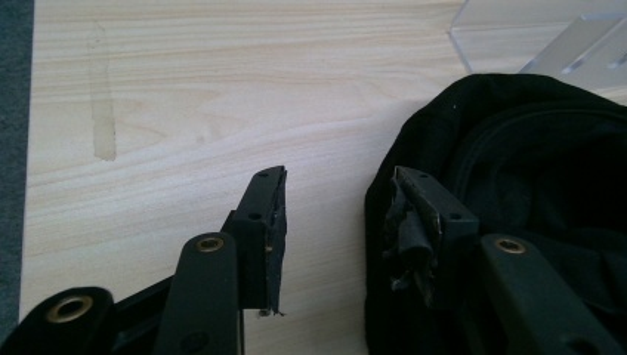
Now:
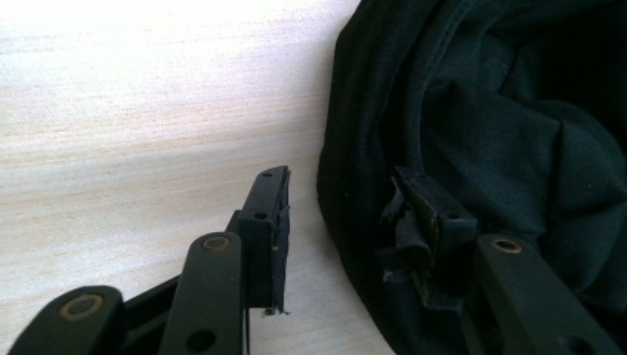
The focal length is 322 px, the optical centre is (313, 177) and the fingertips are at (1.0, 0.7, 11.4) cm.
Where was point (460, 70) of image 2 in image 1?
[483, 209]
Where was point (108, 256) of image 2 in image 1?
out of view
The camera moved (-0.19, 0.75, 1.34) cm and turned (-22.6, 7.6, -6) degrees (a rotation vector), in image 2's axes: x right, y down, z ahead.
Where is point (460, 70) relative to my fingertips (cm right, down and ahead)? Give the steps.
Same point in image 1: (483, 209)
Lens distortion: small
Without the rotation = (483, 209) rotated by (22.6, -7.6, 6) degrees = (438, 96)
Shift in y = 96 - 70 = 26 px
Pixels from centre = 96 - 177 = -81 px
Depth = (focal length * move down - pixels from centre * move ahead) / shift = (322 * 0.75 - (-81) * 1.34) / 26 = (241.5 - (-108.54)) / 26 = 350.04 / 26 = 13.5 cm
Right of the camera = (x - centre x) * depth / focal length = (460 - 313) * 13.5 / 322 = 6.2 cm
Down from the camera = (y - centre y) * depth / focal length = (70 - 177) * 13.5 / 322 = -4.5 cm
From the fingertips = (right, down, depth) - fingertips = (6.2, -4.5, 13.5) - (1.0, 0.7, 11.4) = (5.2, -5.2, 2.1) cm
Would the fingertips close on that exact spot? no
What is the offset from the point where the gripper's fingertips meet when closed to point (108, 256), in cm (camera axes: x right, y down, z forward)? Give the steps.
Same point in image 1: out of view, so can't triangulate
Depth: about 12.0 cm
Right of the camera = (x - centre x) * depth / focal length = (108 - 313) * 12.0 / 322 = -7.6 cm
Down from the camera = (y - centre y) * depth / focal length = (256 - 177) * 12.0 / 322 = 2.9 cm
From the fingertips = (right, down, depth) - fingertips = (-7.6, 2.9, 12.0) - (1.0, 0.7, 11.4) = (-8.6, 2.2, 0.6) cm
Would the fingertips close on that exact spot? no
